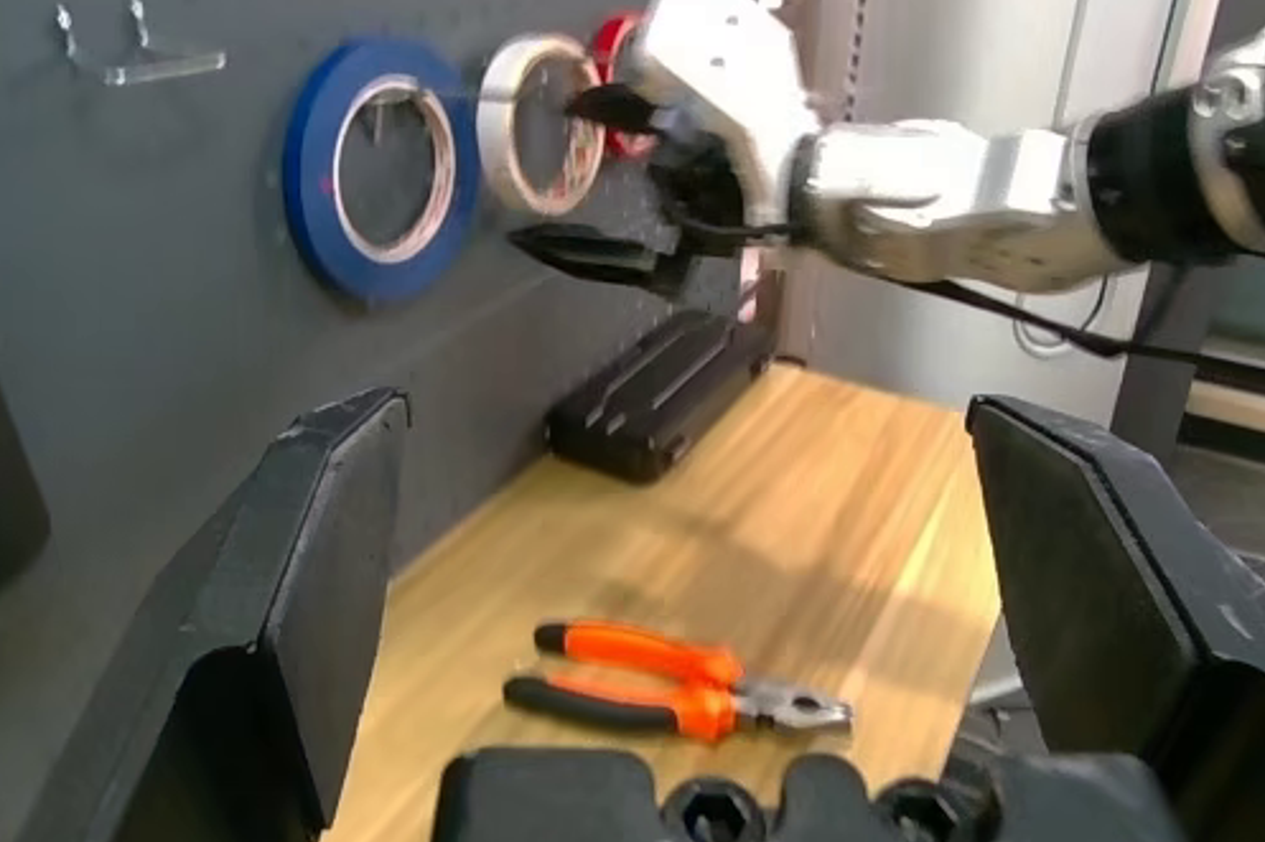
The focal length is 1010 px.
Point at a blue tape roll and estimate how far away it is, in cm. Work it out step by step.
Pixel: (383, 276)
Edges: (381, 39), (381, 301)
Span in the image = 301 - 39 = 262 px
True span: about 11.4 cm
Distance = focal length * true span / span in the image = 1010 * 11.4 / 262 = 43.9 cm
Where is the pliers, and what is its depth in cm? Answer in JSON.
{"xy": [716, 695], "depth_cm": 44.8}
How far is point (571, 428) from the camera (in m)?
0.632
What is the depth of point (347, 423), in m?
0.115
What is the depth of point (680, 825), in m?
0.060
